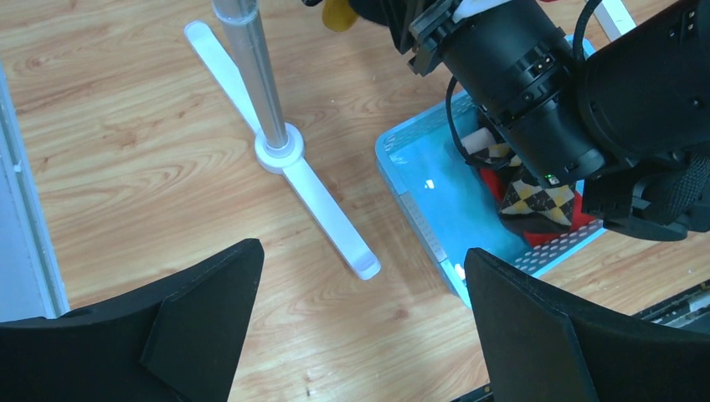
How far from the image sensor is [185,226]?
42.2 centimetres

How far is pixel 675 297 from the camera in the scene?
1.563 feet

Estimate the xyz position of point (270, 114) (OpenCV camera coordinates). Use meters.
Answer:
(-0.079, -0.079, 0.316)

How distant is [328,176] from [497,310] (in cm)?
35.6

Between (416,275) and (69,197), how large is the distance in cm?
41.7

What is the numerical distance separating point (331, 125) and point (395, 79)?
0.354 feet

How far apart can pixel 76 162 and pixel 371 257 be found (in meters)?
0.363

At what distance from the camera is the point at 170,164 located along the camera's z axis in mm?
431

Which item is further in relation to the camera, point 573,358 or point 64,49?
point 64,49

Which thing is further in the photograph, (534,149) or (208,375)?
(534,149)

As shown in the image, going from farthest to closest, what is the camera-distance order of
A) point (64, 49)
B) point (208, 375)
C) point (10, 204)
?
point (64, 49)
point (10, 204)
point (208, 375)

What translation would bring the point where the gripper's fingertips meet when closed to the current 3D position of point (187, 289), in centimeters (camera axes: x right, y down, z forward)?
(-4.3, 0.3, -5.9)

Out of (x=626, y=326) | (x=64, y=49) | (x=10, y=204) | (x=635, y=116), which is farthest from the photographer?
(x=64, y=49)

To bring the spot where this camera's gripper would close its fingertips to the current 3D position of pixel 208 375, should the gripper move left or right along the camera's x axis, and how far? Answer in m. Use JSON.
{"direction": "left", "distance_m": 0.043}

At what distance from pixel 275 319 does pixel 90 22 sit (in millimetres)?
434

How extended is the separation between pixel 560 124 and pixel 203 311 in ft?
0.612

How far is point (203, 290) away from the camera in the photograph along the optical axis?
0.096 m

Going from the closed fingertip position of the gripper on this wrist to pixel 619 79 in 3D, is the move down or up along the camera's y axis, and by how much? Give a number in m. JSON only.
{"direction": "up", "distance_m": 0.073}

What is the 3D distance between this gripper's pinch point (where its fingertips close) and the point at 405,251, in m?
0.304

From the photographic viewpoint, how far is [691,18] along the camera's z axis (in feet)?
0.433

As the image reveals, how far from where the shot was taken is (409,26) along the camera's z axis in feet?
0.635

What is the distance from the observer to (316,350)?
1.367 ft

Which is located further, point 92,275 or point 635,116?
point 92,275

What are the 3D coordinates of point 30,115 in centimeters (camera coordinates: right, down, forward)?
(-39.0, -10.5, 42.1)

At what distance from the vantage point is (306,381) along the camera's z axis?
16.15 inches

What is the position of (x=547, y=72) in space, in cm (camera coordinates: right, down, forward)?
(9.6, -6.8, 18.5)

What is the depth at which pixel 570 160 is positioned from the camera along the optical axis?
19.2 centimetres
